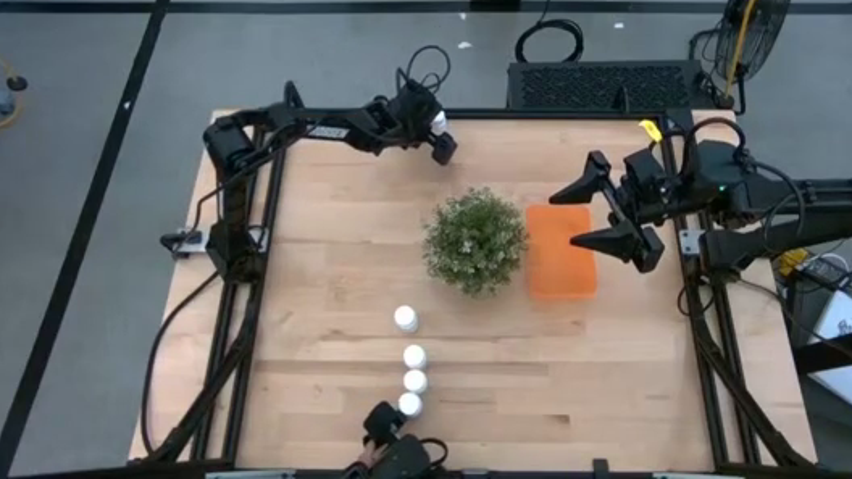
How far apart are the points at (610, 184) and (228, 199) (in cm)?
58.0
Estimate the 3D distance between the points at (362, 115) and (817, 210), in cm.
71.5
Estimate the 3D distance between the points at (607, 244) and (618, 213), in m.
0.049
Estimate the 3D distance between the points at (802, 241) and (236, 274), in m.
0.973
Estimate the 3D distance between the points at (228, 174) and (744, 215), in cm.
71.6
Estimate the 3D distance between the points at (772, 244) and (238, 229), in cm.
89.9
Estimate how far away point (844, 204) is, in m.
0.674
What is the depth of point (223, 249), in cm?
90.6
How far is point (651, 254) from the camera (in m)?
0.603
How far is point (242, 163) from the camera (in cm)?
73.2
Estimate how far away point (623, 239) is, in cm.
64.1
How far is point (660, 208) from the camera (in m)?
0.666
